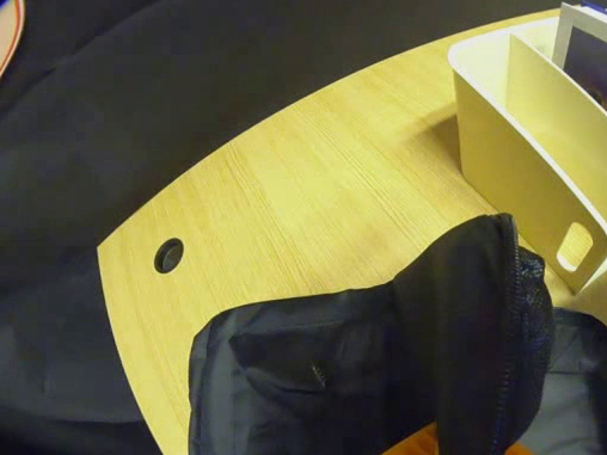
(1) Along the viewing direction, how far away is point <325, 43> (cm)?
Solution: The camera is 46.8 cm from point <325, 43>.
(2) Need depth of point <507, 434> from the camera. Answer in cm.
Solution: It's roughly 8.4 cm from the lens.
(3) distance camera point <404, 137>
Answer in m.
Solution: Estimated at 0.456 m.
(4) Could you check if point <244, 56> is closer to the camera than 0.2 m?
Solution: No.
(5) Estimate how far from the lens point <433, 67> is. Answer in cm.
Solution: It's about 50.5 cm away.
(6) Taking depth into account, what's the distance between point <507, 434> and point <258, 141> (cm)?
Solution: Looks like 51.1 cm.
